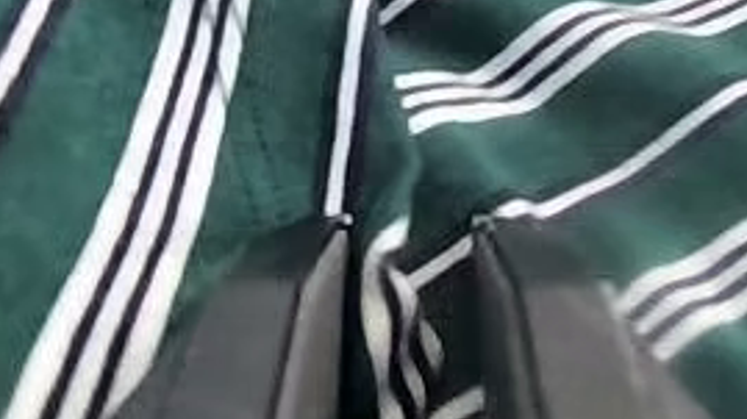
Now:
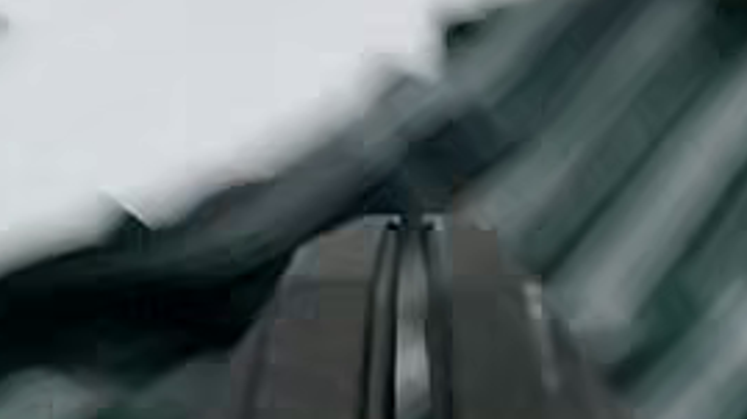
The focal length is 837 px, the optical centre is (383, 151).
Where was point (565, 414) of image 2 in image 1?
on the gripper
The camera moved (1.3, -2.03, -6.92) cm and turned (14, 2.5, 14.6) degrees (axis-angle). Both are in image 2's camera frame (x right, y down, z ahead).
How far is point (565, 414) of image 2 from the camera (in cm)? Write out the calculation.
In image 1: it moves with the camera, so can't triangulate
Estimated depth ≈ 6.5 cm
